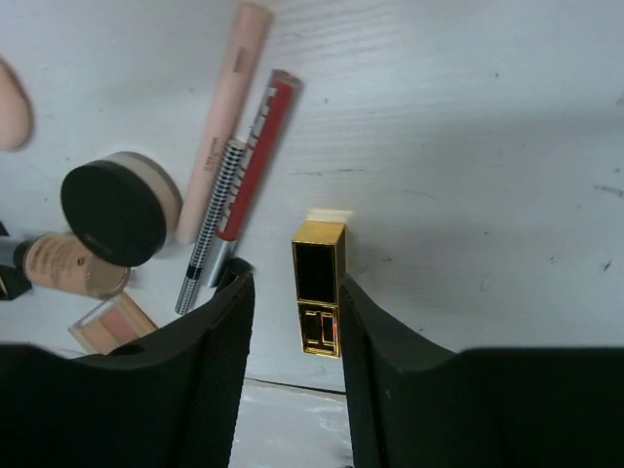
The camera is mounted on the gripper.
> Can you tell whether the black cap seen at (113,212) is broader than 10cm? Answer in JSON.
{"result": false}
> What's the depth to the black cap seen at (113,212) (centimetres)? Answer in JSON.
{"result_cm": 20.6}
